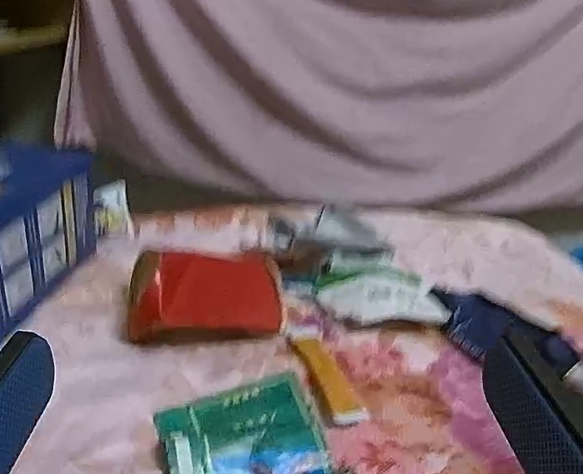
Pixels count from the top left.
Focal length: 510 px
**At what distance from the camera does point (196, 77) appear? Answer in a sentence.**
The camera is 107.6 cm from point (196, 77).

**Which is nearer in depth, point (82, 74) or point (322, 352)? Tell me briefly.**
point (322, 352)

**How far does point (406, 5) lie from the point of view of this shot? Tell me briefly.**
105.1 cm or so.

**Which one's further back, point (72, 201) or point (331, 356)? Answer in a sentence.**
Point (72, 201) is farther.

